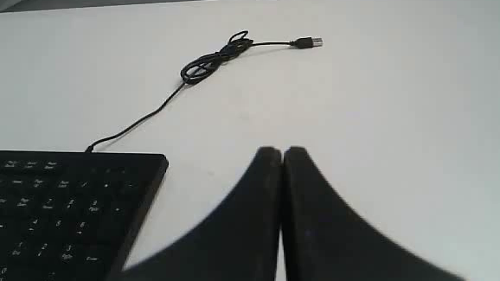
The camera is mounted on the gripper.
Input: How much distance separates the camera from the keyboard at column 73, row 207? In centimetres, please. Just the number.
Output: 32.7
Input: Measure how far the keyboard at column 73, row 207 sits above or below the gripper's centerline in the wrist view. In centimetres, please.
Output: 13.1 down
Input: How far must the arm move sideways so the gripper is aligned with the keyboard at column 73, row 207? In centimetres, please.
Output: 15.3 to the left
